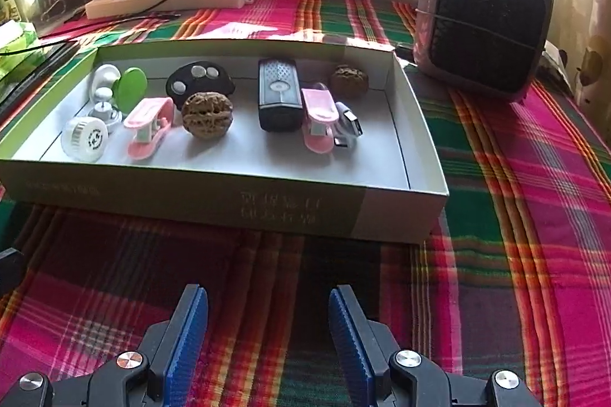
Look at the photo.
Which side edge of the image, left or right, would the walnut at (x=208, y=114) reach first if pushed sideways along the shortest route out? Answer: left
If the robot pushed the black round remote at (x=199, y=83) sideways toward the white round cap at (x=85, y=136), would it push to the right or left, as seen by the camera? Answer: left
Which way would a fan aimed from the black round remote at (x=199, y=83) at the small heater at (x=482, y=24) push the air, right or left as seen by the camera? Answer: right
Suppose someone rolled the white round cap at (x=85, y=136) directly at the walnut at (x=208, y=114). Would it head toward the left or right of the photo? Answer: right
